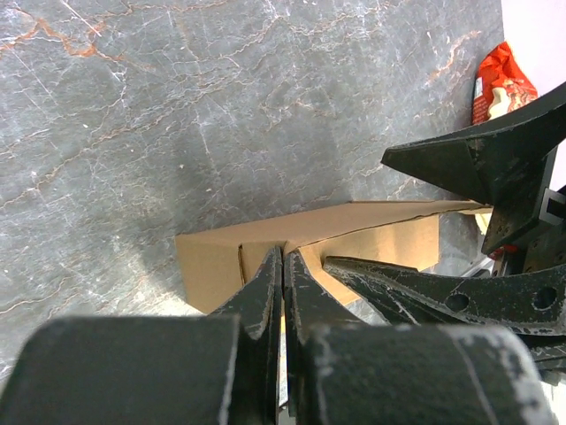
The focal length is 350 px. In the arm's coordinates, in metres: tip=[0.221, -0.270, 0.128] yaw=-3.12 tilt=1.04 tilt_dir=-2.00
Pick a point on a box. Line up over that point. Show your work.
Box: pixel (390, 232)
Going straight down, the gripper lands at: (245, 253)
Error right in the image ≈ 0.095 m
Error up in the image ≈ 0.009 m
Image right, in the arm's axes = (cos(yaw), sin(yaw)) = (cos(-3.12), sin(-3.12)) = (-1.000, -0.022)
Image up, in the arm's axes = (-sin(yaw), cos(yaw)) = (0.022, -1.000)
Move = error right * image right + error up * image up = 0.095 * (-1.000, -0.022) + 0.009 * (0.022, -1.000) = (-0.095, -0.011) m
Target = tip + move = (0.221, -0.270) + (-0.095, -0.011) = (0.126, -0.281) m
Length of the move = sqrt((-0.095)^2 + (-0.011)^2) = 0.096 m
Lined up already (within 0.02 m)? 0.096 >= 0.02, so no
